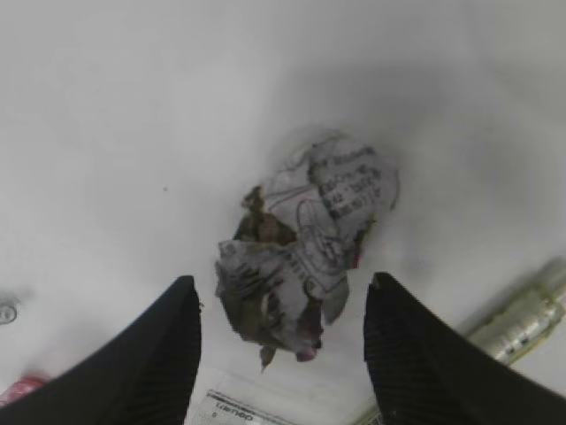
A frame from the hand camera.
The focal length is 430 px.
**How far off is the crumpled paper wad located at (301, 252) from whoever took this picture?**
~11.0 centimetres

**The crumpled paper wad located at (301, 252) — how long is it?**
~5.9 centimetres

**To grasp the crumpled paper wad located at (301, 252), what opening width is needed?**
~3.4 centimetres

